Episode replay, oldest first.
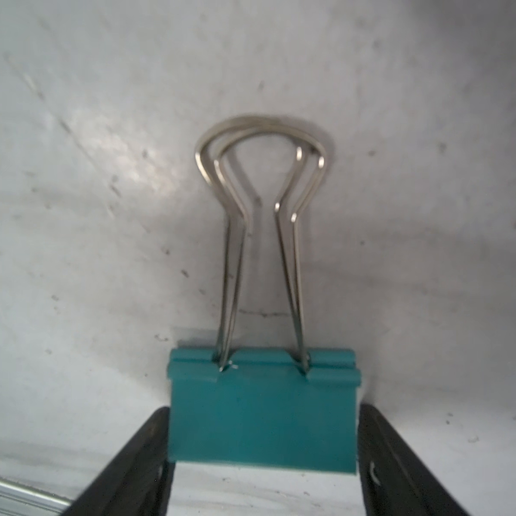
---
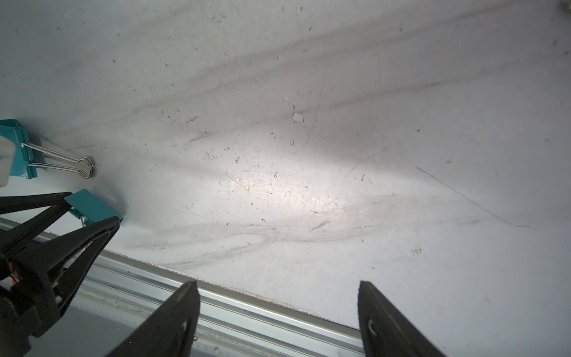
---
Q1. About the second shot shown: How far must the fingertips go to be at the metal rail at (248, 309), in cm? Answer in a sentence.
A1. The gap between the jaw tips and the metal rail at (248, 309) is about 16.4 cm.

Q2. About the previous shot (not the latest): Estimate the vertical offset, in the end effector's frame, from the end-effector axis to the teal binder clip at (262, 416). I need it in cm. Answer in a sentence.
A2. In the end effector frame, the vertical misalignment between the approach axis and the teal binder clip at (262, 416) is 1.7 cm up.

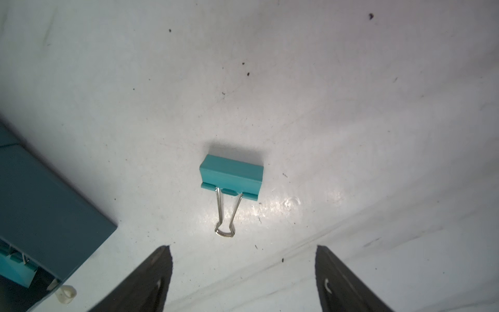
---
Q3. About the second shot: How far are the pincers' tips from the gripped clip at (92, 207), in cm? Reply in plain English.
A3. Distance from the fingertips to the gripped clip at (92, 207): 22.6 cm.

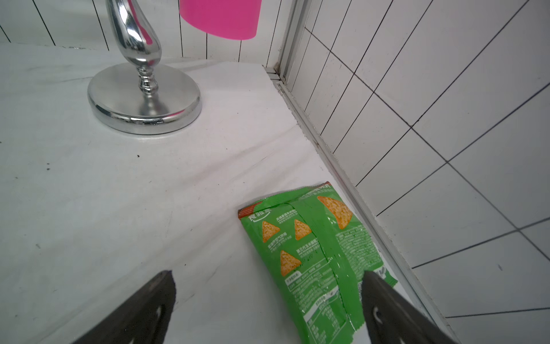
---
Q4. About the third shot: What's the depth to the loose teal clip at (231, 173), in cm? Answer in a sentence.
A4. Measured from the camera, the loose teal clip at (231, 173) is 13.9 cm away.

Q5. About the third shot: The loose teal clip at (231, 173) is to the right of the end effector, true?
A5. no

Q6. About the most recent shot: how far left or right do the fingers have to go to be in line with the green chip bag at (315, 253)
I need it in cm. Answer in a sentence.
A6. Measured left/right from the fingertips, the green chip bag at (315, 253) sits 4.4 cm to the right.

